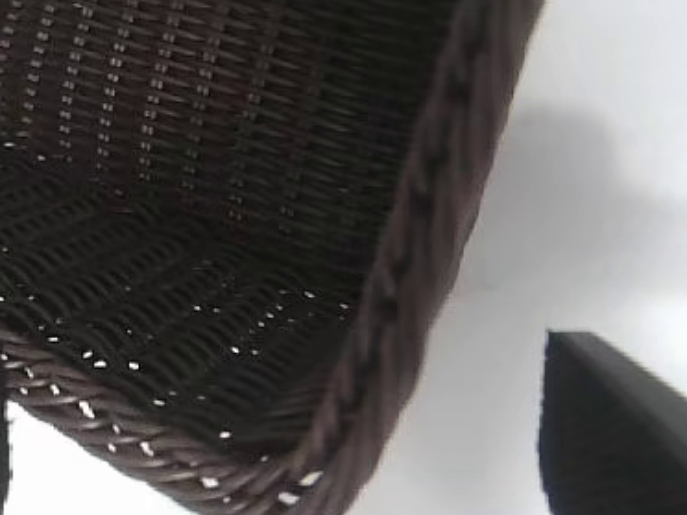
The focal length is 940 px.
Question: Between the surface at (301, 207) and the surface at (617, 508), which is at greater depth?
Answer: surface at (301, 207)

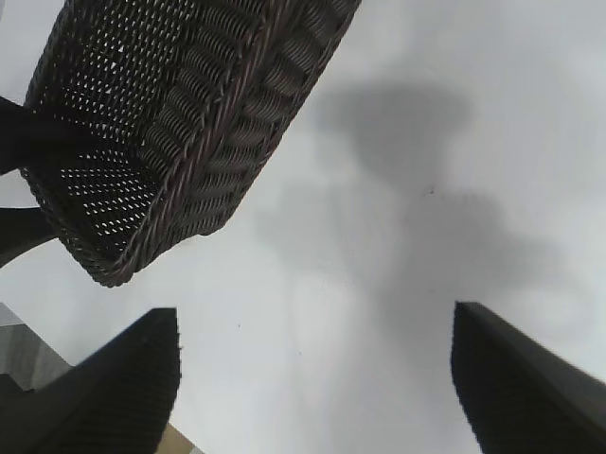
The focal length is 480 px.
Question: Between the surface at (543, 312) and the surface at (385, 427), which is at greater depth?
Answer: surface at (385, 427)

